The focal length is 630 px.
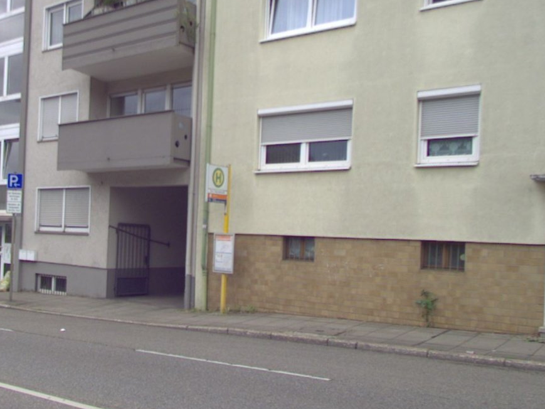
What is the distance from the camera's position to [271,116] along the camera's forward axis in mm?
14424

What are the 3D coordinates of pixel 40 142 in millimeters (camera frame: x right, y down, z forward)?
(-7106, -1905, 18436)

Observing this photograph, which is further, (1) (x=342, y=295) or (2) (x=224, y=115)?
(2) (x=224, y=115)

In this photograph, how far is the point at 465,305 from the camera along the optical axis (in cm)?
1212

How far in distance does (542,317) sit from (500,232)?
1.50m

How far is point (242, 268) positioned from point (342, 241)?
2442 mm

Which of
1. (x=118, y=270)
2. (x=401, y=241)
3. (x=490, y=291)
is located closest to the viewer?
(x=490, y=291)

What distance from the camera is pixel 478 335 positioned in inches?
460

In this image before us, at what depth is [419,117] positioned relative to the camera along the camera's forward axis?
41.9 ft

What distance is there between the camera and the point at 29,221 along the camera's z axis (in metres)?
18.4

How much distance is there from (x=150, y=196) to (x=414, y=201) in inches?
328

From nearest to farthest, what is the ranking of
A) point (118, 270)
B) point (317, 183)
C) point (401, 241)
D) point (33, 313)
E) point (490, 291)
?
point (490, 291), point (401, 241), point (317, 183), point (33, 313), point (118, 270)

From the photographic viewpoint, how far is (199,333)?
12235 millimetres

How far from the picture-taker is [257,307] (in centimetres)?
1416

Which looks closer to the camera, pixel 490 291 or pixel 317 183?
pixel 490 291

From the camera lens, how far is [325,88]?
13718 millimetres

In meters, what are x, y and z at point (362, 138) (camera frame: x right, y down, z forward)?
(1.73, -1.27, 13.22)

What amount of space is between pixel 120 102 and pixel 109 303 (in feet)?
19.7

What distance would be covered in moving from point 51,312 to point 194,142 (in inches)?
214

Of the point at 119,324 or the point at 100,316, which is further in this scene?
the point at 100,316

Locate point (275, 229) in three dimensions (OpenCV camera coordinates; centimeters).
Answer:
(4, 54, 1404)

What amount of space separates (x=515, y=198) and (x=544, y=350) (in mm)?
2676

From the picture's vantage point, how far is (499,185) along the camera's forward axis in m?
12.0
